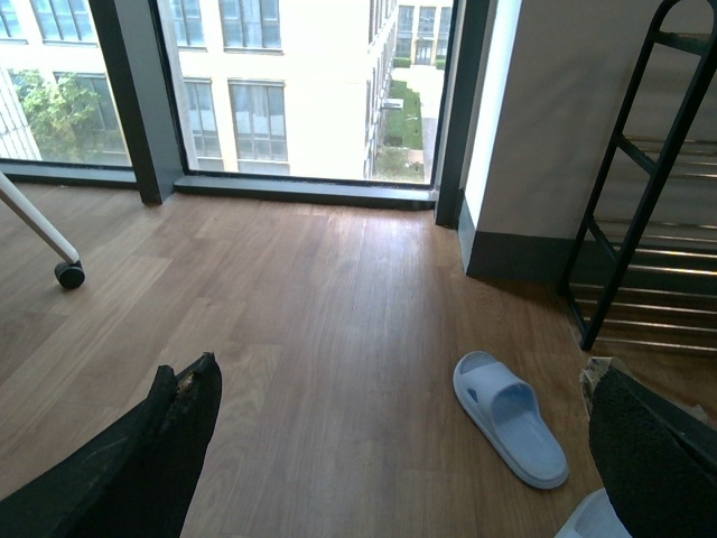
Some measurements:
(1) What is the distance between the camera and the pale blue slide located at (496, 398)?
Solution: 70.6 centimeters
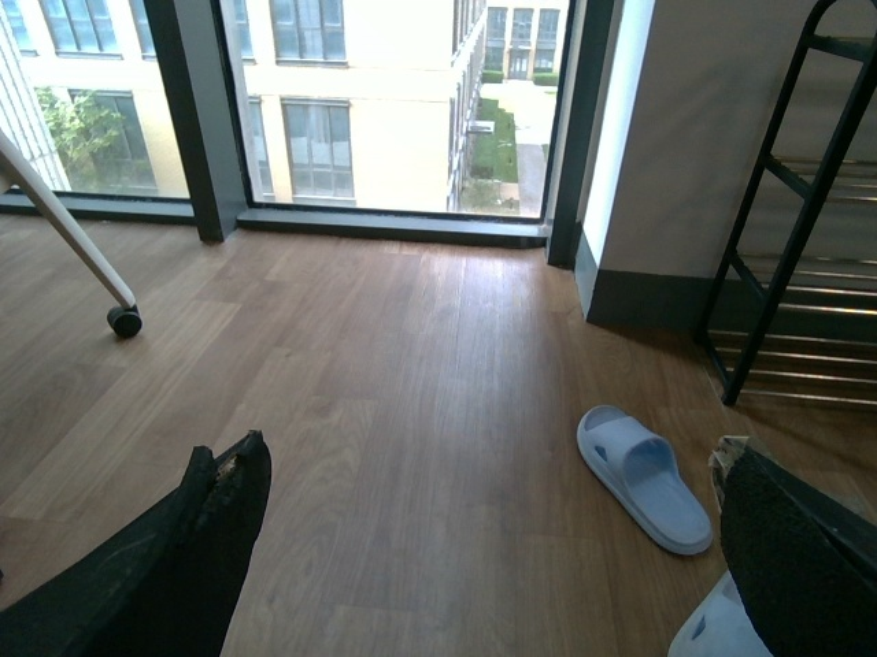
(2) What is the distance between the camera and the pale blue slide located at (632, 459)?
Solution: 71.9 centimeters
